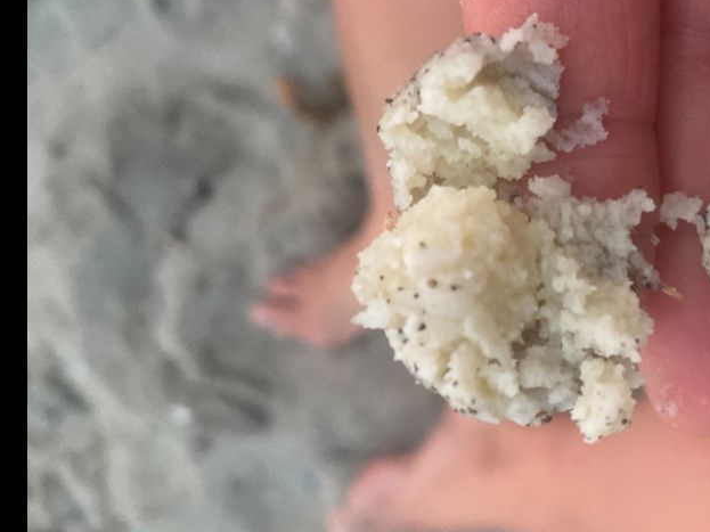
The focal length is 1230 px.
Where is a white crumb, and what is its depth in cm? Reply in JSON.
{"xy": [506, 245], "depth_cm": 13.4}
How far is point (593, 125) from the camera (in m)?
0.144
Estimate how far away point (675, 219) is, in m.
0.151
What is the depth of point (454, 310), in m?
0.131
